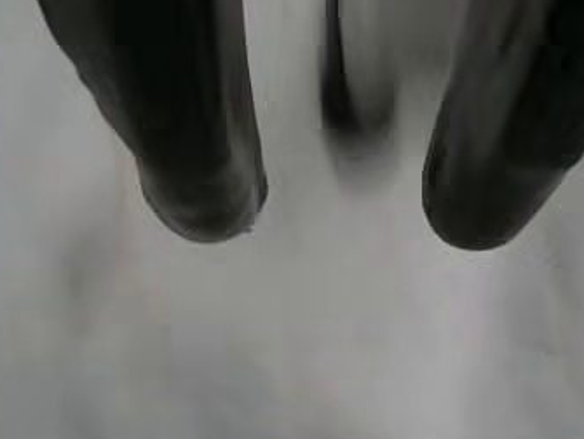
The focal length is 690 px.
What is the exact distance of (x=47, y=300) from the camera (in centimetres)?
62.1

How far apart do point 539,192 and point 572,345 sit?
597mm

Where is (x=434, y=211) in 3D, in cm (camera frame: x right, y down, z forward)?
(2.1, -0.1, 10.1)

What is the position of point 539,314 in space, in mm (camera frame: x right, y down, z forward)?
(228, 87, 619)

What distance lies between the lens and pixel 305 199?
610 mm

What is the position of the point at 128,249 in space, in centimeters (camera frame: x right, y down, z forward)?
(-14.1, 2.7, 61.1)

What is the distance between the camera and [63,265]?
61.7 cm

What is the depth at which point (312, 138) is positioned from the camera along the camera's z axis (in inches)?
23.89

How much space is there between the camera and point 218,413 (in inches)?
24.22

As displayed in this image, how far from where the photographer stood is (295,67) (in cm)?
60.1

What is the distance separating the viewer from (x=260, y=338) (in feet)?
2.007

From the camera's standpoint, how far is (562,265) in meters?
0.618

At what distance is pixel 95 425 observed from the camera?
628 mm

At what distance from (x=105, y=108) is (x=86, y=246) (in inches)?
22.29
